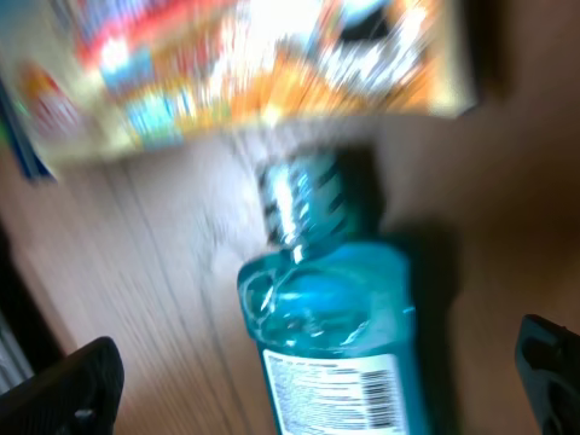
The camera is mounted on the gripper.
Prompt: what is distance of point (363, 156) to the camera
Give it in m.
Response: The estimated depth of point (363, 156) from the camera is 0.161 metres.

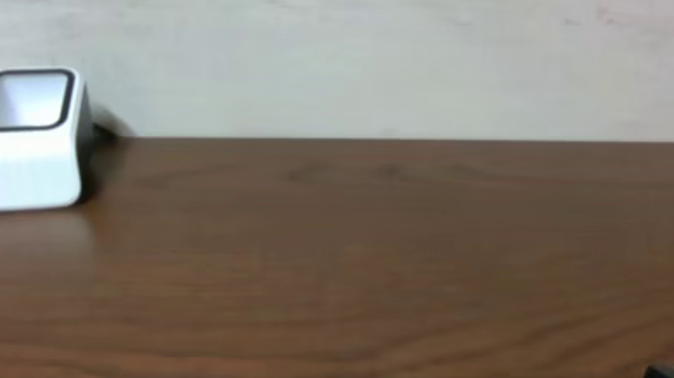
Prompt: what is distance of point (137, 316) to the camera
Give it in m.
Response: The estimated depth of point (137, 316) from the camera is 0.356 metres.

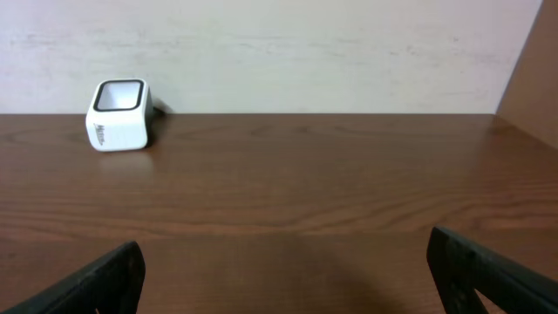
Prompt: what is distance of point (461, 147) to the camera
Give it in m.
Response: The estimated depth of point (461, 147) from the camera is 0.513 metres.

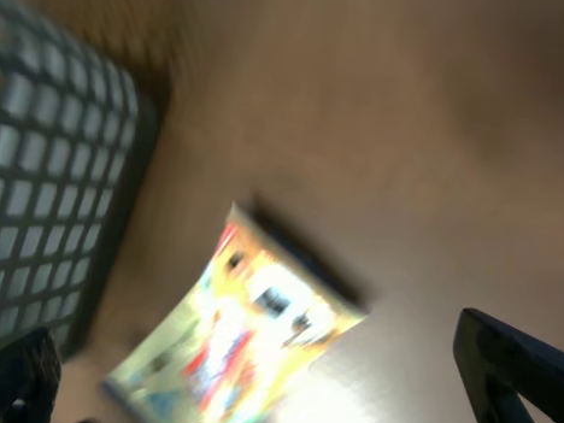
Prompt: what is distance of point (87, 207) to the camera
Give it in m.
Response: The estimated depth of point (87, 207) from the camera is 0.336 metres.

